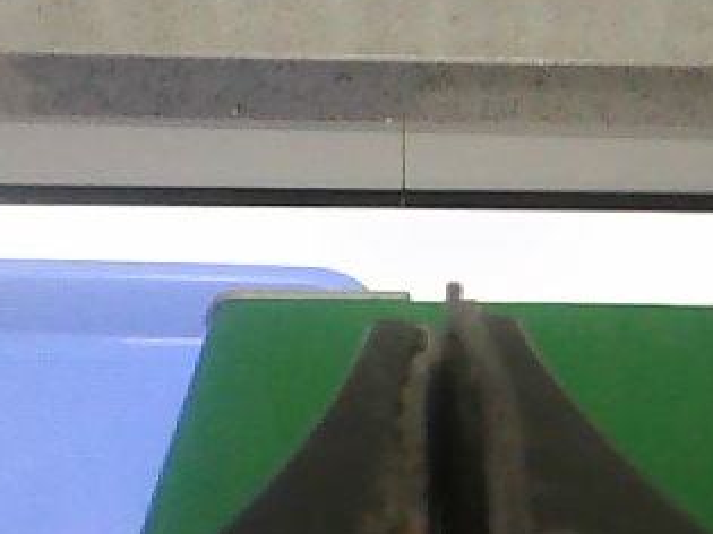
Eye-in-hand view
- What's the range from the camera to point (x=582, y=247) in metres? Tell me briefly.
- Judging by eye, point (x=582, y=247) is 0.591 m from the camera.
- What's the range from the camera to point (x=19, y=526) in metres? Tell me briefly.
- Judging by eye, point (x=19, y=526) is 0.442 m from the camera.
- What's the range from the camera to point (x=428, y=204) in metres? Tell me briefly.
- Judging by eye, point (x=428, y=204) is 0.634 m from the camera.
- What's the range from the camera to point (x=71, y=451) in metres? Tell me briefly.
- Judging by eye, point (x=71, y=451) is 0.471 m from the camera.
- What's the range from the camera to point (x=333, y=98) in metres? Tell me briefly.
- Judging by eye, point (x=333, y=98) is 0.592 m from the camera.
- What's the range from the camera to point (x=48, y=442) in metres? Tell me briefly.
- Judging by eye, point (x=48, y=442) is 0.477 m from the camera.
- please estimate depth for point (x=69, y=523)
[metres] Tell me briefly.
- Looking through the camera, point (x=69, y=523) is about 0.440 m away.
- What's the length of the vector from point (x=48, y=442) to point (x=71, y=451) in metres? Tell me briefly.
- The estimated distance from point (x=71, y=451) to point (x=48, y=442) is 0.012 m.
